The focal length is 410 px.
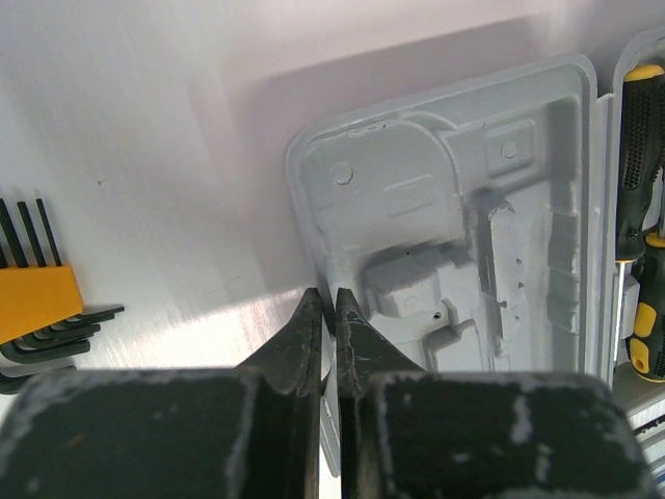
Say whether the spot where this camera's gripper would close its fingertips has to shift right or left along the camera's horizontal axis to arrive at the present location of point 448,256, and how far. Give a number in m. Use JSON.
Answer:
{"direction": "right", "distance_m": 0.049}

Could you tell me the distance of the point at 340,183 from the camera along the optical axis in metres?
0.150

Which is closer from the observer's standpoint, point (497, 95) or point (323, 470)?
point (323, 470)

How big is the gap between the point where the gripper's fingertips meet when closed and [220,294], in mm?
41

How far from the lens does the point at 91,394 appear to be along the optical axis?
0.033 m

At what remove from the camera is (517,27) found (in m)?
0.155

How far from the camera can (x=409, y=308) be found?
0.520 ft

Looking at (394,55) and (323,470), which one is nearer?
(323,470)

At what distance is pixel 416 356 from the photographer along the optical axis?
179 mm

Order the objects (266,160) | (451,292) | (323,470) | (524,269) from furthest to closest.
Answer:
(524,269)
(451,292)
(266,160)
(323,470)

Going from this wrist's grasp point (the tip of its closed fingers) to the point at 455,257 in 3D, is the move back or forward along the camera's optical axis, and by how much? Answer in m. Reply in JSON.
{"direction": "forward", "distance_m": 0.020}

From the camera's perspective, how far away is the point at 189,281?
146 millimetres

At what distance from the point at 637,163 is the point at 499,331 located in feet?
0.307

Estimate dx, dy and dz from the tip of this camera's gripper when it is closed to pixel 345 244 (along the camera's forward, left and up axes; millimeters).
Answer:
(9, -6, 21)

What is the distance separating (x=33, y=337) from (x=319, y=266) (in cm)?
9.9

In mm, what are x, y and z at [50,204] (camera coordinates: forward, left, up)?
(124, 88, 14)

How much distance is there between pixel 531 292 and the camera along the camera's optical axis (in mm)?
199

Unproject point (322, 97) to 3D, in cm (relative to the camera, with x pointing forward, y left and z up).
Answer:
(14.0, 0.5, 5.3)

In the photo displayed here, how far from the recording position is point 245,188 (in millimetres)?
142

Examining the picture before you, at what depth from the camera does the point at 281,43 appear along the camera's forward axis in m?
0.130

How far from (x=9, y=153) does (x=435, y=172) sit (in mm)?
141

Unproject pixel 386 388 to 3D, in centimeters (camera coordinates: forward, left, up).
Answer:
(3.3, -0.4, -1.1)

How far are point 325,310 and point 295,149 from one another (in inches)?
2.18

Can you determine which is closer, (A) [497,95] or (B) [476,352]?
(A) [497,95]

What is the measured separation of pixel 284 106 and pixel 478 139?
0.079 meters

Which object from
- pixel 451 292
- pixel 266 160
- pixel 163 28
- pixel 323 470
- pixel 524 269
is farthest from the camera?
pixel 524 269
